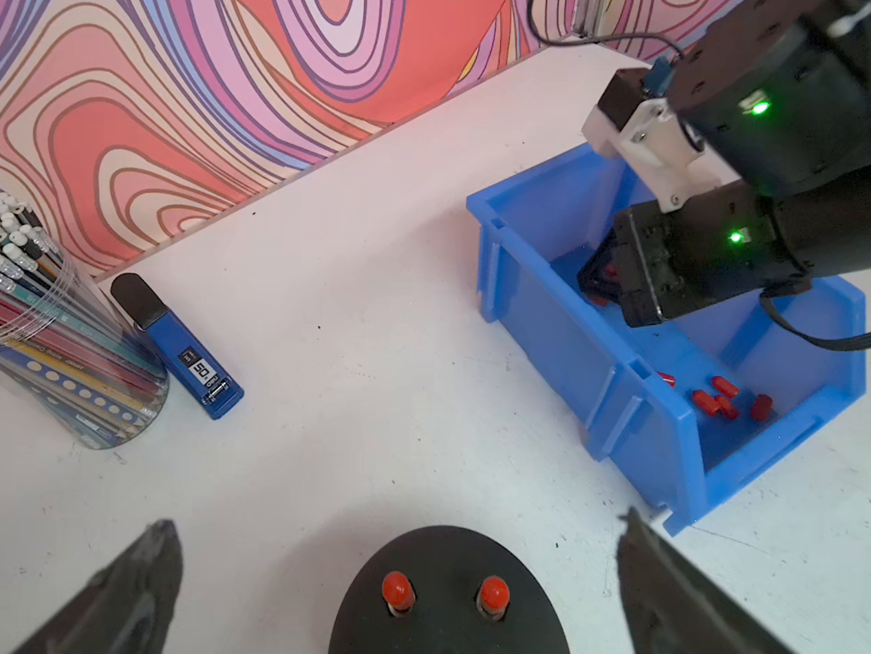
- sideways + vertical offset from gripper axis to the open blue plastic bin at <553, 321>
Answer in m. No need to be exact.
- right: 0.12 m / down: 0.08 m
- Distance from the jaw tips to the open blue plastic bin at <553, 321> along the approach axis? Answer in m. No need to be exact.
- 0.22 m
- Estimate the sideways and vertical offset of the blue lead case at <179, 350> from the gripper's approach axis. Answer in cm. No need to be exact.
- left: 18 cm / down: 13 cm
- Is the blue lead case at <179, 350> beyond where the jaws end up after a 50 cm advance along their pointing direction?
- nope
